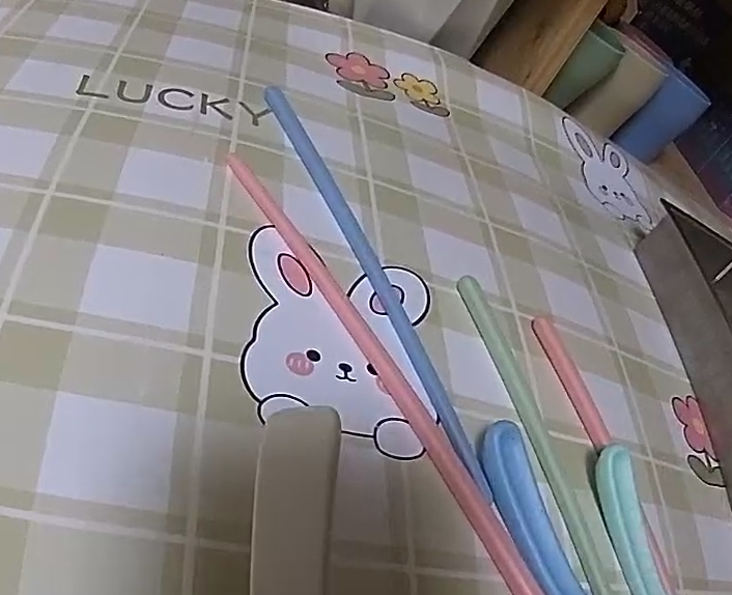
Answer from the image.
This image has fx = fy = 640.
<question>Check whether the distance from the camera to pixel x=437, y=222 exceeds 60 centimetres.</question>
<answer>no</answer>
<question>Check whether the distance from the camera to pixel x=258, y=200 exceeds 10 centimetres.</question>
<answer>yes</answer>
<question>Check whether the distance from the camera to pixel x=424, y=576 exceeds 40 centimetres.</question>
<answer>no</answer>
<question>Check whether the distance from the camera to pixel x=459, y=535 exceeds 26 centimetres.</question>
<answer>no</answer>
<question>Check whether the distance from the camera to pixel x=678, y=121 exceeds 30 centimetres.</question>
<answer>yes</answer>
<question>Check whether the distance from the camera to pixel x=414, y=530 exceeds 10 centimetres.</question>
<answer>yes</answer>
